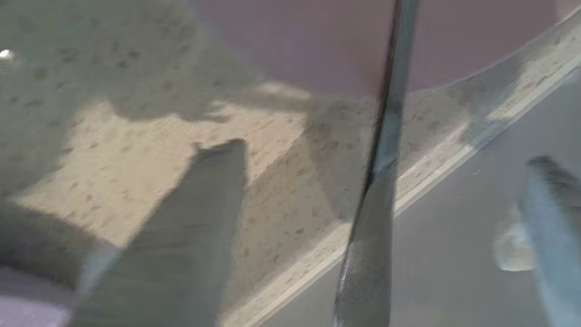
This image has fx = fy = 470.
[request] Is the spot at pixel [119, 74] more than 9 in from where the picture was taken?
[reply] no
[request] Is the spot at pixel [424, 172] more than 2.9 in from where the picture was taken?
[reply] yes
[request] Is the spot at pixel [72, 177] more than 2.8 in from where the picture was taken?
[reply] yes
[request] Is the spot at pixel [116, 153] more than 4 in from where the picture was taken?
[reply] yes
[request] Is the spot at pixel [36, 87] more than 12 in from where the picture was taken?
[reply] no
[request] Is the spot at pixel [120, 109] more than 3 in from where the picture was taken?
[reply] yes
